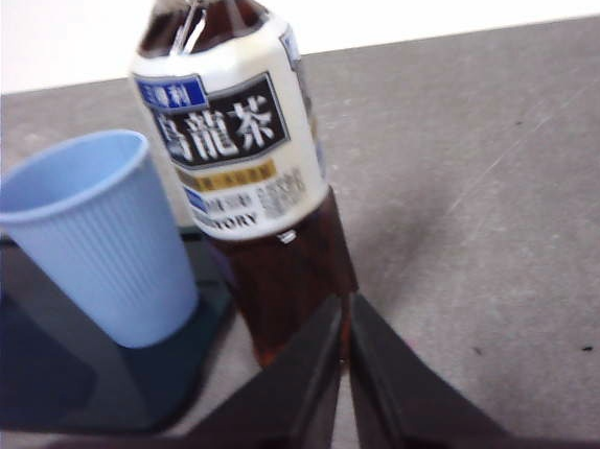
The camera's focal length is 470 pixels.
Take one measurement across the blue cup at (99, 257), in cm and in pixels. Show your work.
True size ≈ 12.5 cm
Endpoints: (60, 144), (130, 347)
Apparent size = sqrt((130 - 60)^2 + (347 - 144)^2) = 215 px
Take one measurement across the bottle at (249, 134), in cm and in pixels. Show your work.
True size ≈ 5.7 cm
Endpoints: (175, 167), (310, 108)
Apparent size = sqrt((310 - 175)^2 + (167 - 108)^2) = 147 px
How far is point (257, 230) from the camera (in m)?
0.194
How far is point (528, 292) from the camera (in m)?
0.263
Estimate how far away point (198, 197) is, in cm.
18.9
